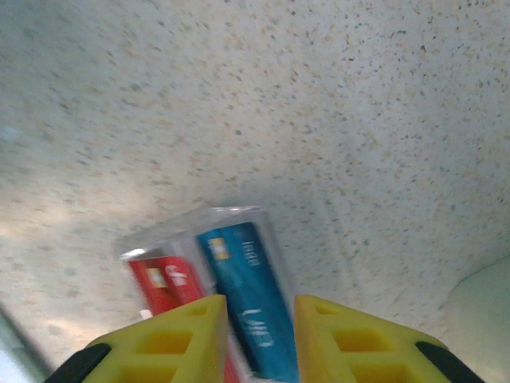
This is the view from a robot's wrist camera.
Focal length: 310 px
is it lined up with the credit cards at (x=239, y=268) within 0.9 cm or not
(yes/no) no
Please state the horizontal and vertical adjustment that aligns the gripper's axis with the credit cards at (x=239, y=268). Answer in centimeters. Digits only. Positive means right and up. -0.9, -2.0
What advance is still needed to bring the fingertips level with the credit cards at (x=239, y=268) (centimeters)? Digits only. 4.4
